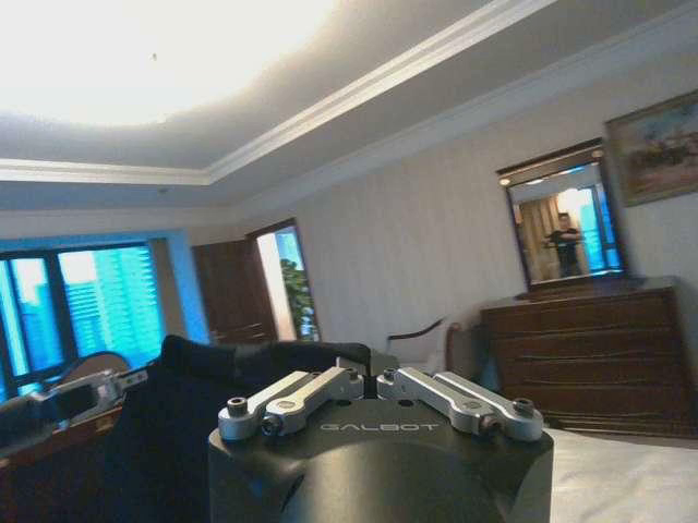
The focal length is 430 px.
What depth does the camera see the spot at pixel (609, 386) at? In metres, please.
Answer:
2.648
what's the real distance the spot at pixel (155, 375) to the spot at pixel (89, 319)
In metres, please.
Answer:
5.007
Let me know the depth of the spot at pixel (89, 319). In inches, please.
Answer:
183.7
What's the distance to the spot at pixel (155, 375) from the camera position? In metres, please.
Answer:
0.417
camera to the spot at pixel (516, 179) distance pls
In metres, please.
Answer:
3.272
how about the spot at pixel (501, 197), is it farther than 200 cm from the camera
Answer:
yes
